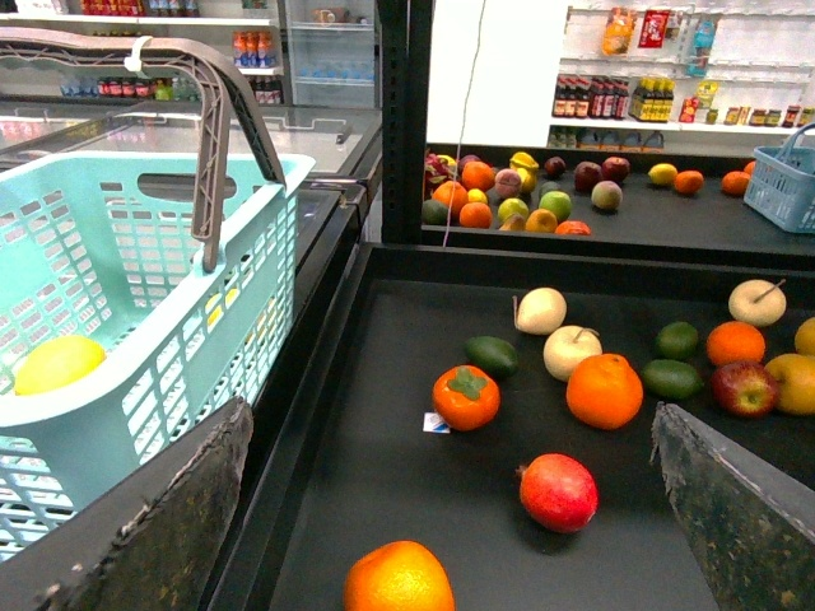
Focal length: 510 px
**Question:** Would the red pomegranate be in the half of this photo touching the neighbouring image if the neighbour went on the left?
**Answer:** no

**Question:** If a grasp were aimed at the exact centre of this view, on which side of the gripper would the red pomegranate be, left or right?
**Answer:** right

